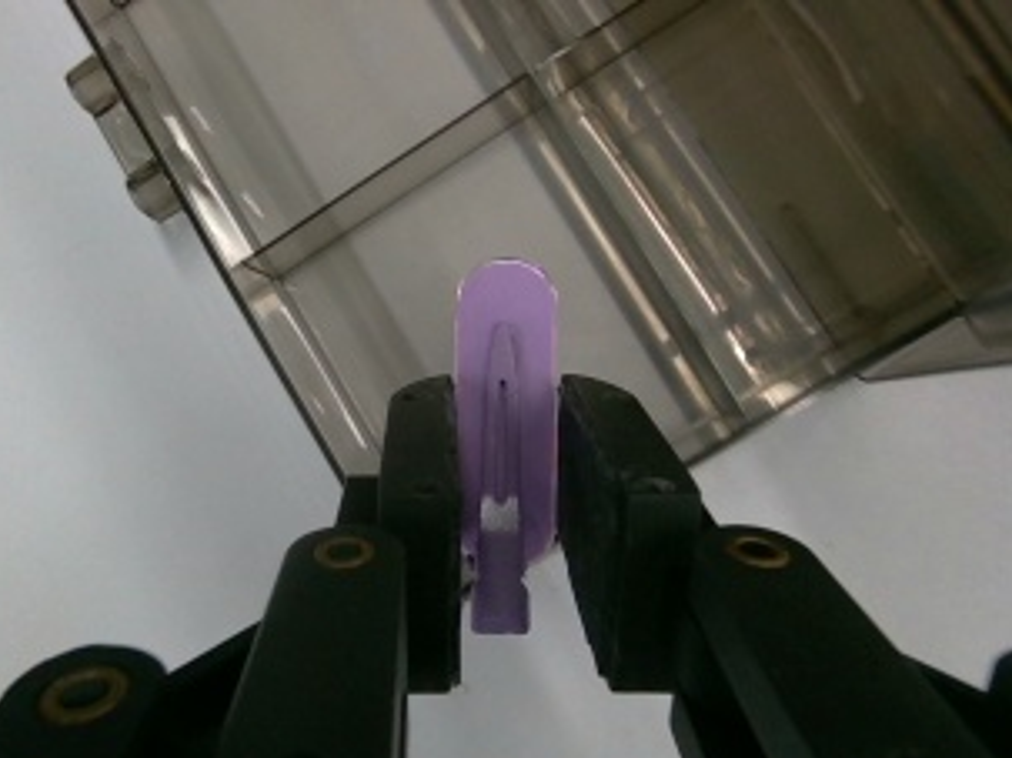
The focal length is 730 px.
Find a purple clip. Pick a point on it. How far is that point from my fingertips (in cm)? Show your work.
Where the fingertips would meet: pixel (507, 442), depth ~ 11.2 cm
Purple clip: pixel (509, 358), depth ~ 8.6 cm
Forward = object depth - fingertip depth = 8.6 - 11.2 = -2.6 cm
Right of the fingertips ~ -0.2 cm
Down from the fingertips ~ -1.1 cm
Straight-line distance = sqrt(forward**2 + right**2 + down**2) = sqrt((-2.6)**2 + (-0.2)**2 + (-1.1)**2) = 2.8 cm
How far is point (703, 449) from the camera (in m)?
0.144
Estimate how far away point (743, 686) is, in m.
0.058
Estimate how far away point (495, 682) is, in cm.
14.9
